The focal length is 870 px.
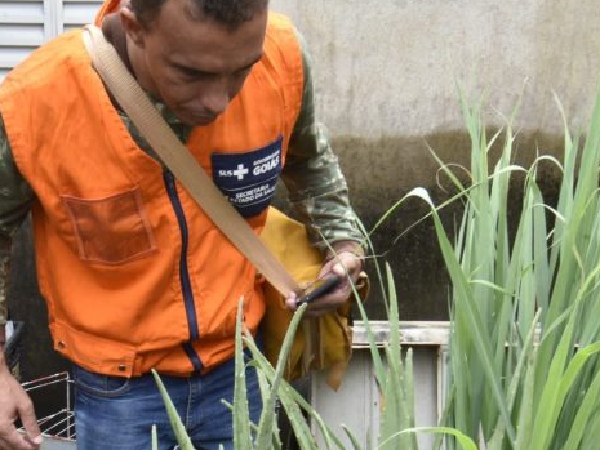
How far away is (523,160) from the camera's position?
3.56m

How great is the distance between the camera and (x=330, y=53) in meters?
3.31

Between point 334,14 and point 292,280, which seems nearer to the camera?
point 292,280

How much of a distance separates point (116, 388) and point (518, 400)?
99cm

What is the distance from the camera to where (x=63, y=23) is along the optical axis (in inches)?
126

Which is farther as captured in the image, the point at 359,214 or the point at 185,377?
the point at 359,214

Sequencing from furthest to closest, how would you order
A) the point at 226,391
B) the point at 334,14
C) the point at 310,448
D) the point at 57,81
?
the point at 334,14
the point at 226,391
the point at 57,81
the point at 310,448

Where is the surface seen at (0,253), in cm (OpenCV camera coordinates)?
(-63, 6, 177)

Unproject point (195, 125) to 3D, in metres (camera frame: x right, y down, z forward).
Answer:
(-0.20, -0.19, 1.64)

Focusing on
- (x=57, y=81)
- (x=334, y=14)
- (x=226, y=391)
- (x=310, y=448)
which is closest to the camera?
(x=310, y=448)

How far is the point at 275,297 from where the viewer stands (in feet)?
6.48

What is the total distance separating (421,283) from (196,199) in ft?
6.40

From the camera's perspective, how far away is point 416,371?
232 centimetres

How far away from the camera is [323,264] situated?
2043 millimetres

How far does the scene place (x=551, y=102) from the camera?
3.46 m

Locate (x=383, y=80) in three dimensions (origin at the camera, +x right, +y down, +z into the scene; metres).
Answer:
(0.31, -0.55, 3.36)

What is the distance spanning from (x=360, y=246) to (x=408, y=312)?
1574mm

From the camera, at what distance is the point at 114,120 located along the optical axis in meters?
1.65

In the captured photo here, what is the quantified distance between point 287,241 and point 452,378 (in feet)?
3.10

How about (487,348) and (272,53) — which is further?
(272,53)

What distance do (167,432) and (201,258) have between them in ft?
1.32

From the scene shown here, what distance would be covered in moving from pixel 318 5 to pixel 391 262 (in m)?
1.05

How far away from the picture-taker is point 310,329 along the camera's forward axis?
2.01m
